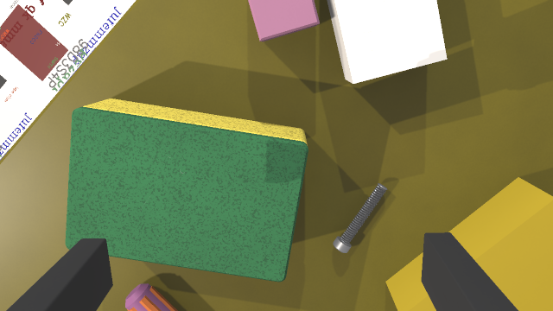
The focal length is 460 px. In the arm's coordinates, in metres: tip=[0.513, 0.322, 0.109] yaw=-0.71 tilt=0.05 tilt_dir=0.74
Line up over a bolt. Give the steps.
Bolt: pixel (359, 219)
Going straight down, the gripper lands at: (269, 207)
Gap right in the image ≈ 0.046 m
Gap up in the image ≈ -0.021 m
Image right, in the arm's axes = (cos(yaw), sin(yaw)) = (cos(-0.71), sin(-0.71)) = (0.758, -0.652)
Image up, in the arm's axes = (-sin(yaw), cos(yaw)) = (0.652, 0.758)
Move = gap right · image right + gap up · image up = 0.046 · (0.758, -0.652) + (-0.021) · (0.652, 0.758) = (0.021, -0.046) m
New position = tip + move = (0.513, 0.322) + (0.021, -0.046) = (0.534, 0.276) m
Distance to move = √(0.021² + (-0.046)²) = 0.051 m
Lined up before the move (within 0.02 m)? 0.051 ≥ 0.02, so no
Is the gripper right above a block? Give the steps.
Block: pixel (282, 16)
Going straight down, the gripper lands at: (269, 207)
Gap right in the image ≈ 0.008 m
Gap up in the image ≈ 0.084 m
Image right, in the arm's axes = (cos(yaw), sin(yaw)) = (cos(-0.71), sin(-0.71)) = (0.758, -0.652)
Image up, in the arm's axes = (-sin(yaw), cos(yaw)) = (0.652, 0.758)
Move = gap right · image right + gap up · image up = 0.008 · (0.758, -0.652) + 0.084 · (0.652, 0.758) = (0.061, 0.058) m
New position = tip + move = (0.513, 0.322) + (0.061, 0.058) = (0.574, 0.380) m
Distance to move = √(0.061² + 0.058²) = 0.084 m
Lined up (within 0.02 m)? 0.084 ≥ 0.02, so no
